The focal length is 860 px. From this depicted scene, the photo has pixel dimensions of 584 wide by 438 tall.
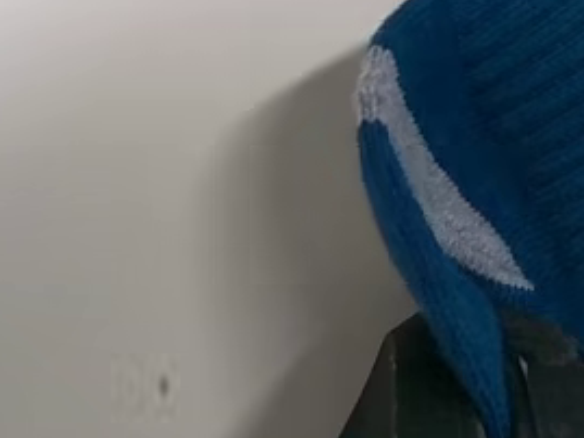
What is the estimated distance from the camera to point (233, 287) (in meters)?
0.09

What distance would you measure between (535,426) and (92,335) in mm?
44

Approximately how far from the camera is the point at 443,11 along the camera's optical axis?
0.11m

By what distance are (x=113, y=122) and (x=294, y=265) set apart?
0.03 meters

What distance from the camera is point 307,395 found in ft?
0.30

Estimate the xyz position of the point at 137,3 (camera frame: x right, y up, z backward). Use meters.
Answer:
(-0.018, 0.026, -0.106)

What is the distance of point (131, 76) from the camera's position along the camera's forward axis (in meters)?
0.10

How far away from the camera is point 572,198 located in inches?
4.26

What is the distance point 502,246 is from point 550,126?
1.7 centimetres

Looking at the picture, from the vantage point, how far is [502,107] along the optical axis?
109 millimetres

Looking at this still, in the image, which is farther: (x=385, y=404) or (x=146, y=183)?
(x=146, y=183)

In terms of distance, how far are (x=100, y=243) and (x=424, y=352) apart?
0.116 feet

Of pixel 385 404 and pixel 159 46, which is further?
pixel 159 46

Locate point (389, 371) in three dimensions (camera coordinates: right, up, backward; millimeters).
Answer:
(9, -14, -78)

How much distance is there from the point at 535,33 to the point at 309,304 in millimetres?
48

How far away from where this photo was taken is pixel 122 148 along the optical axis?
97 mm

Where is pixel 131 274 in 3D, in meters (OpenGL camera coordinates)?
(-0.016, -0.006, -0.091)

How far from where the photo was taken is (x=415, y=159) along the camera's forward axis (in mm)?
104

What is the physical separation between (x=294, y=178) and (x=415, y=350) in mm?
30

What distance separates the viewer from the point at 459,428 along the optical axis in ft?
0.23
